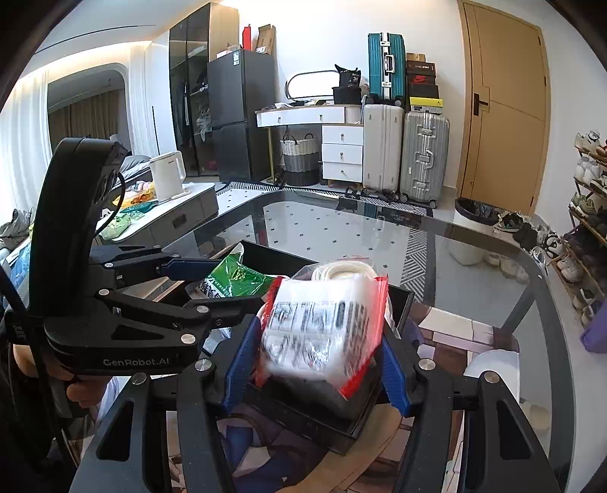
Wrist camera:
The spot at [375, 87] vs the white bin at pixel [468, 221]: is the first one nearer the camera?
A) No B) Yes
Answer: A)
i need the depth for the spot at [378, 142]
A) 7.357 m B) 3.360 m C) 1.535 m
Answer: C)
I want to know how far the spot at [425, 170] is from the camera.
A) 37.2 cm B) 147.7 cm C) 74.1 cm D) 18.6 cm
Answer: B)
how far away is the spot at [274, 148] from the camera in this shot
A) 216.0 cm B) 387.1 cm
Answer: A)
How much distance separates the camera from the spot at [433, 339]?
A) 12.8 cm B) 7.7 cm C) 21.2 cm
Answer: C)
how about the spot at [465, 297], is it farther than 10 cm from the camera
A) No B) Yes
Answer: B)
